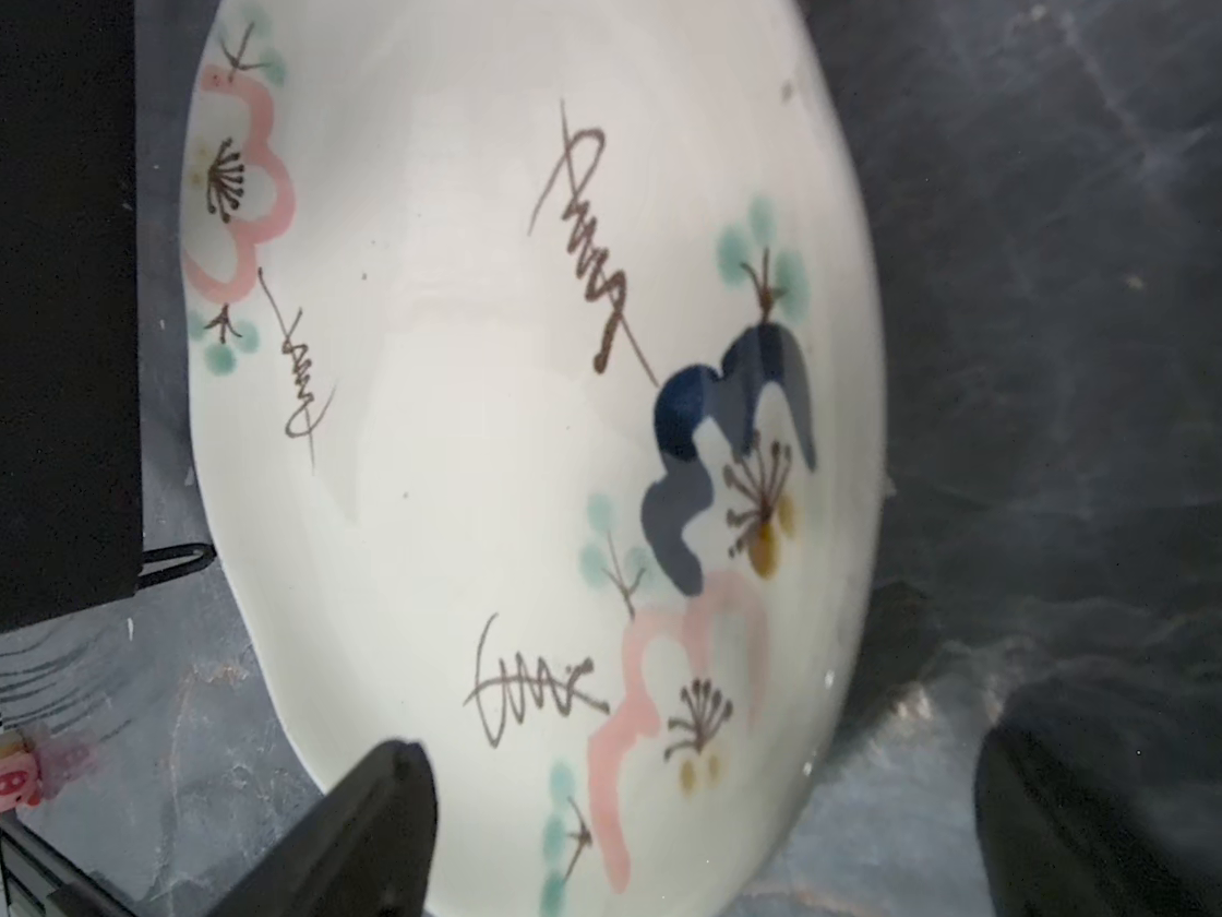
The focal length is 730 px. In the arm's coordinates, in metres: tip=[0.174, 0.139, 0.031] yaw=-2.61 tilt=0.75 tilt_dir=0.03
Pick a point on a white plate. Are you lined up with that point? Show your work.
White plate: at (519, 146)
Going straight down, the gripper lands at: (733, 740)
Gap right in the image ≈ -0.056 m
Gap up in the image ≈ 0.080 m
Image right, in the arm's axes = (cos(yaw), sin(yaw)) = (cos(-2.61), sin(-2.61)) = (-0.862, -0.507)
Image up, in the arm's axes = (-sin(yaw), cos(yaw)) = (0.507, -0.862)
Move = gap right · image right + gap up · image up = -0.056 · (-0.862, -0.507) + 0.080 · (0.507, -0.862) = (0.089, -0.041) m
New position = tip + move = (0.174, 0.139) + (0.089, -0.041) = (0.263, 0.098) m
Distance to move = √(0.089² + (-0.041)²) = 0.098 m
Lined up (within 0.02 m)? 0.098 ≥ 0.02, so no
